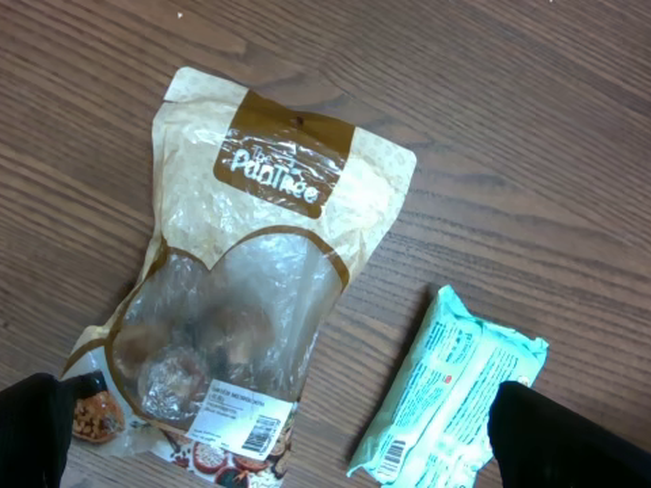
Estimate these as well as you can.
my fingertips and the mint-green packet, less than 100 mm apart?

no

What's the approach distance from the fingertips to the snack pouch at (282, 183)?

171 mm

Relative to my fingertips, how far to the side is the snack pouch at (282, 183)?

4 mm right

